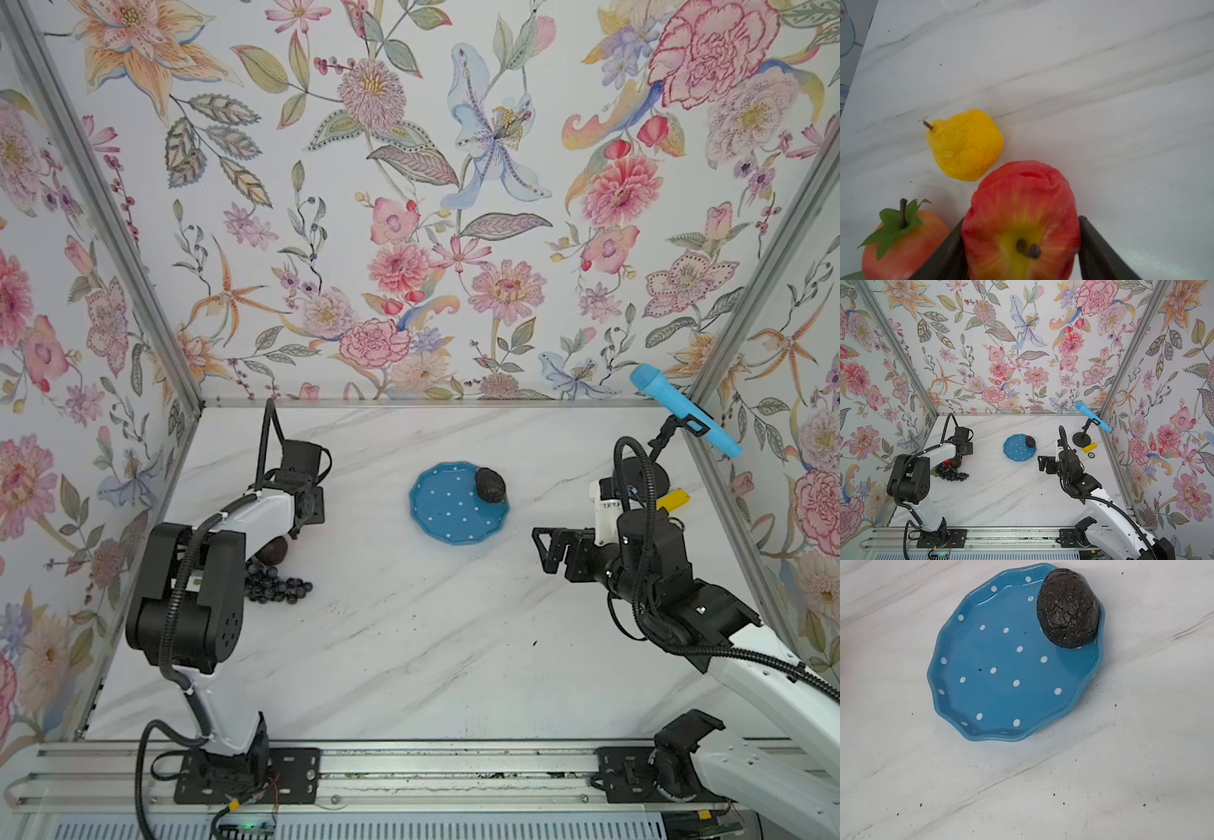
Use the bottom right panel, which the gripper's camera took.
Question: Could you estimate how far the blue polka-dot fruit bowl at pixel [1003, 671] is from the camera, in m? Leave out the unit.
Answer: 0.359

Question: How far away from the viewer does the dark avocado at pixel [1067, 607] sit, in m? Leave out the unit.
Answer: 0.297

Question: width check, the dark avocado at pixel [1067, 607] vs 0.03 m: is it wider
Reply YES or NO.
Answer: YES.

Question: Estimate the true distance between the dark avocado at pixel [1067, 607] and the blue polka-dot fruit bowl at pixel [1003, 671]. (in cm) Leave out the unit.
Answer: 10.1

